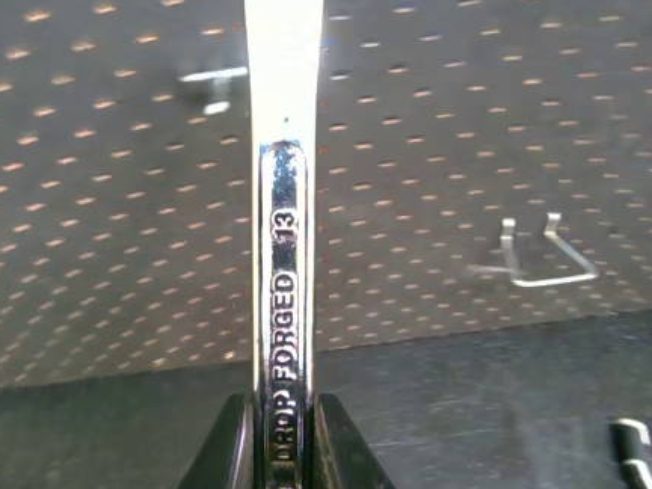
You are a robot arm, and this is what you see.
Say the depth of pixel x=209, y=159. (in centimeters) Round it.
Around 23 centimeters.
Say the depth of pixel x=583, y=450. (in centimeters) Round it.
Around 34 centimeters.
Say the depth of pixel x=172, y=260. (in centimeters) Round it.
Around 28 centimeters.
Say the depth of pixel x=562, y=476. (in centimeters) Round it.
Around 33 centimeters.
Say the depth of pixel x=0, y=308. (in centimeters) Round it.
Around 28 centimeters.
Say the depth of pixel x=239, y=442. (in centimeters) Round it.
Around 8 centimeters.
